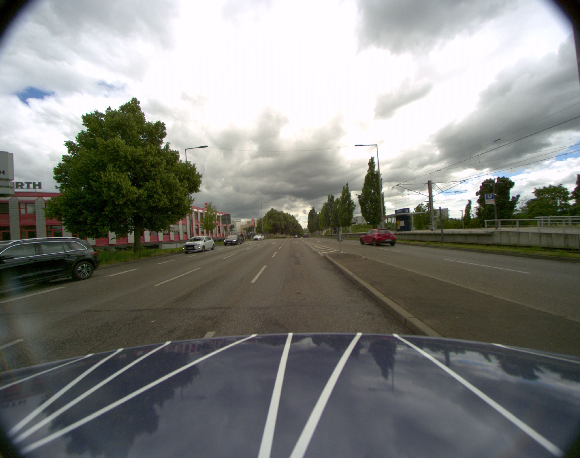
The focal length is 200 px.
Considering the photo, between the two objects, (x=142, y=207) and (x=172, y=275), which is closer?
(x=172, y=275)

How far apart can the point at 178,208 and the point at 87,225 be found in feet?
18.0

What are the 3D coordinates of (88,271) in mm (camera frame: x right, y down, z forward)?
(-8052, 1587, 8095)

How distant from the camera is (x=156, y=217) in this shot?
16.7 m

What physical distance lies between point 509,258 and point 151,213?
2159 cm

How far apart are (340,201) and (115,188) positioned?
36.8 m

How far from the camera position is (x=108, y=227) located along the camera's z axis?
1386 cm

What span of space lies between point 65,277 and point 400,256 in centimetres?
1469

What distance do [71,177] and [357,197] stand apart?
88.7 feet

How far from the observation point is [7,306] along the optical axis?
5.22 m

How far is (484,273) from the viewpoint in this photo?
22.4 ft

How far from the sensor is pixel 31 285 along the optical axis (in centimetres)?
633

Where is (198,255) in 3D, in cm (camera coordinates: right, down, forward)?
(-714, 189, 1566)

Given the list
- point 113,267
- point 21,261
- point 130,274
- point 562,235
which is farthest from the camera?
point 562,235

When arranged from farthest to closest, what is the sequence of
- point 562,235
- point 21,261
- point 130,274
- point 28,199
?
point 28,199 → point 562,235 → point 130,274 → point 21,261

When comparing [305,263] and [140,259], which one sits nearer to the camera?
[305,263]

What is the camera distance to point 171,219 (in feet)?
59.8

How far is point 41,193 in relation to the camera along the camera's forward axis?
1004 inches

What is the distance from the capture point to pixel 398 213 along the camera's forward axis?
1297 inches

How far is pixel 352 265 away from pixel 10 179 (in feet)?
83.7

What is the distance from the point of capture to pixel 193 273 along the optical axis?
8497 millimetres

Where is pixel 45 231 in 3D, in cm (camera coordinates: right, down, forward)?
(-3047, 0, 2531)

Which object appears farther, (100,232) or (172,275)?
(100,232)
